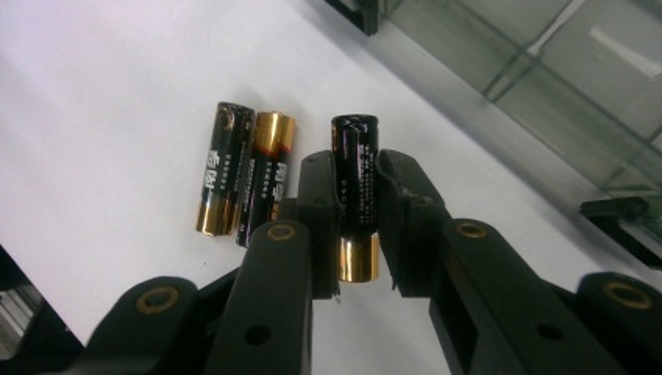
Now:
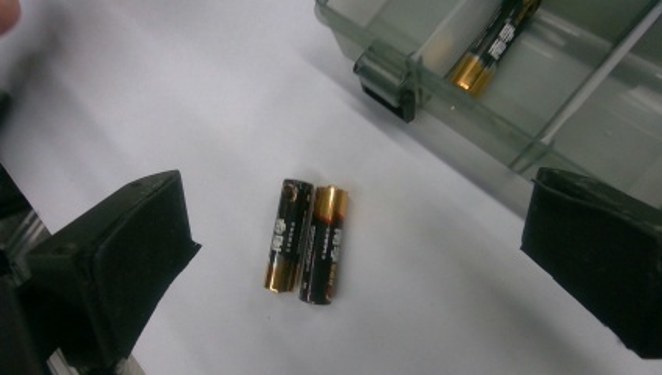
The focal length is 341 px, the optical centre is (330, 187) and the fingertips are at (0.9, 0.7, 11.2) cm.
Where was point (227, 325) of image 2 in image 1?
[158, 273]
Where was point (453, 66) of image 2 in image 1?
out of view
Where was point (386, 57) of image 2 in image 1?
out of view
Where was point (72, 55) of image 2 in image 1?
out of view
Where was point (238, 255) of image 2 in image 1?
[168, 194]
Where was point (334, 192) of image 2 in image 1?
[278, 120]
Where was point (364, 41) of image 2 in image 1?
out of view
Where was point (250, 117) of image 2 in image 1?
[178, 26]
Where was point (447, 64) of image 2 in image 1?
out of view
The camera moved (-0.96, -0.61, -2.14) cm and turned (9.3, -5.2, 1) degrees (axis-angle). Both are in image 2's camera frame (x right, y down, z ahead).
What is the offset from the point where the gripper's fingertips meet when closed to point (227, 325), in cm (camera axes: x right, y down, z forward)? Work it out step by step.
In image 1: (158, 273)
Lens distortion: small
Without the rotation = (158, 273) rotated by (-9.3, 5.2, -1) degrees = (189, 333)
Shift in x = 189 - 227 = -38 px
Pixels from centre = 189 - 330 = -141 px
Depth = (focal length * move right - pixels from centre * move ahead) / shift = (341 * (-0.96) - (-141) * (-2.14)) / (-38) = (-327.36 - 301.74) / (-38) = -629.1 / (-38) = 16.6 cm
Right of the camera = (x - centre x) * depth / focal length = (227 - 330) * 16.6 / 341 = -5.0 cm
Down from the camera = (y - centre y) * depth / focal length = (325 - 187) * 16.6 / 341 = 6.7 cm
Offset = (right, down, depth) - fingertips = (-5.0, 6.7, 16.6) - (0.9, 0.7, 11.2) = (-5.9, 6.0, 5.4) cm
Between the fingers? no
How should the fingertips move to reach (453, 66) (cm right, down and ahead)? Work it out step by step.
In image 1: out of view, so can't triangulate
Estimated depth ~ 14.4 cm
Right of the camera = (x - centre x) * depth / focal length = (453 - 330) * 14.4 / 341 = 5.2 cm
Down from the camera = (y - centre y) * depth / focal length = (66 - 187) * 14.4 / 341 = -5.1 cm
Offset = (right, down, depth) - fingertips = (5.2, -5.1, 14.4) - (0.9, 0.7, 11.2) = (4.3, -5.8, 3.2) cm
Between the fingers? no
